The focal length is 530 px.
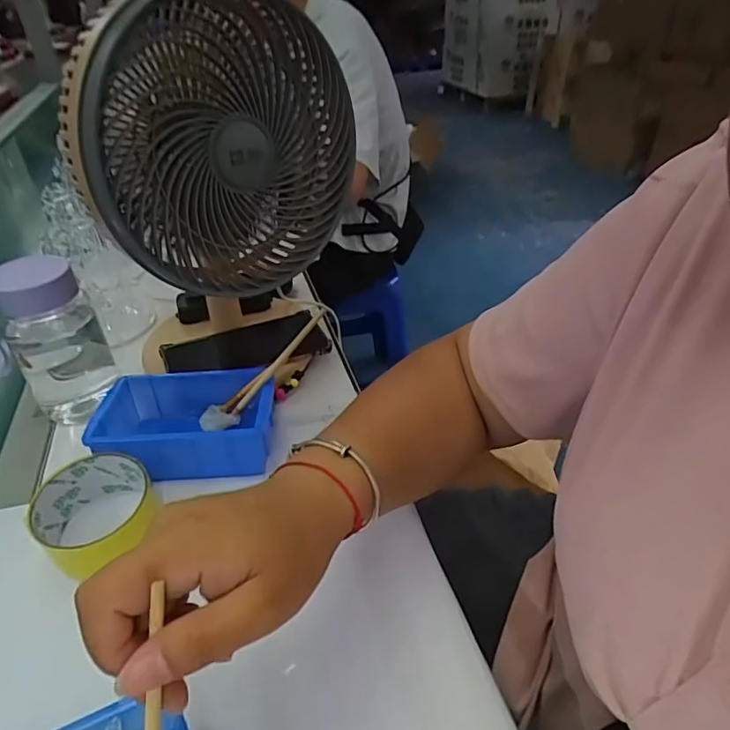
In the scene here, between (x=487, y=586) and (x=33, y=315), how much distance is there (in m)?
0.45

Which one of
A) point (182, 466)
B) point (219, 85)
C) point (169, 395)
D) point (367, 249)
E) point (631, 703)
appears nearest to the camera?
point (631, 703)

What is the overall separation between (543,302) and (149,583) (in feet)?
0.88

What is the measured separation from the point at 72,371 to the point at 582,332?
472 mm

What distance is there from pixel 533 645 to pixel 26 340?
503 mm

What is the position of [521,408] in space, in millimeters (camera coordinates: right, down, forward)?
(101, 28, 341)

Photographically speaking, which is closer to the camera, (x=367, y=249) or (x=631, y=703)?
(x=631, y=703)

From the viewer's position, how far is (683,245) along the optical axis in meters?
0.24

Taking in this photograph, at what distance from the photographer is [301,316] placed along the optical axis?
613 millimetres

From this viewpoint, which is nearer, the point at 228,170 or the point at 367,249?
the point at 228,170

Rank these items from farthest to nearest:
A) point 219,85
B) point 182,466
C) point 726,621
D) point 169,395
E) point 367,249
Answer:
point 367,249, point 169,395, point 182,466, point 219,85, point 726,621

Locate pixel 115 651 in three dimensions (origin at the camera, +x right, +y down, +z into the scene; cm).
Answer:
(-9.1, 10.4, 19.2)

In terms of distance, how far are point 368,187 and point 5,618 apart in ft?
2.55

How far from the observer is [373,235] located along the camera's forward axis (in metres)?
1.21

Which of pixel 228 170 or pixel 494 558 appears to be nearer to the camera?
pixel 228 170

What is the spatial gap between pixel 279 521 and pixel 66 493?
0.27 m

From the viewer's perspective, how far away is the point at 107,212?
1.174ft

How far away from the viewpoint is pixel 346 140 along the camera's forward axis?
46.7 centimetres

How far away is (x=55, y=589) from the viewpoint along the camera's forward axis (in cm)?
40.3

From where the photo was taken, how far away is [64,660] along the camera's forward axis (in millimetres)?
397

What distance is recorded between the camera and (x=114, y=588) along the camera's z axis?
191 millimetres

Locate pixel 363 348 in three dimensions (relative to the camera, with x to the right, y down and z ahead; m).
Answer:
(-0.005, -0.059, 1.897)

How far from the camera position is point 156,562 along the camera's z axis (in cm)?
20.1
